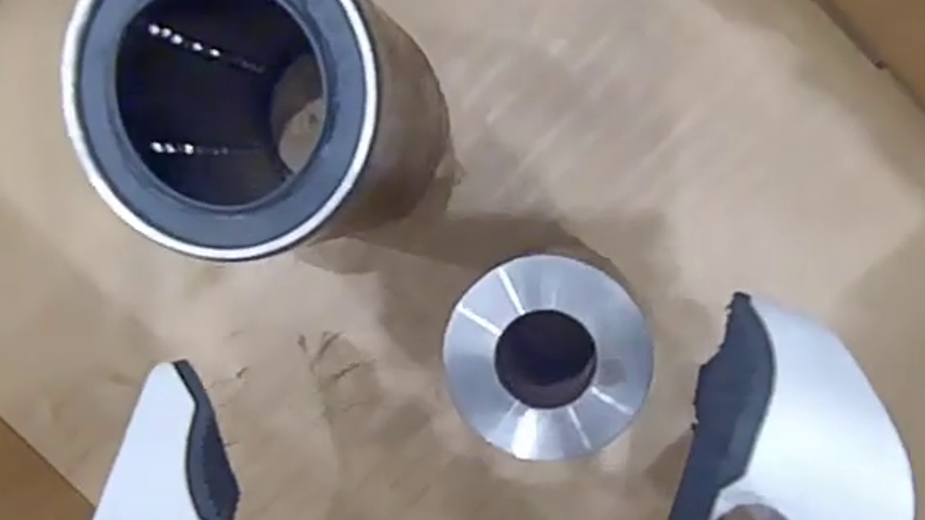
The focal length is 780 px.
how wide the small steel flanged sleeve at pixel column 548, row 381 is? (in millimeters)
Approximately 39 mm.
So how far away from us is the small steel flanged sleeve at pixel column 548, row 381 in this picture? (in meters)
Looks like 0.150 m.
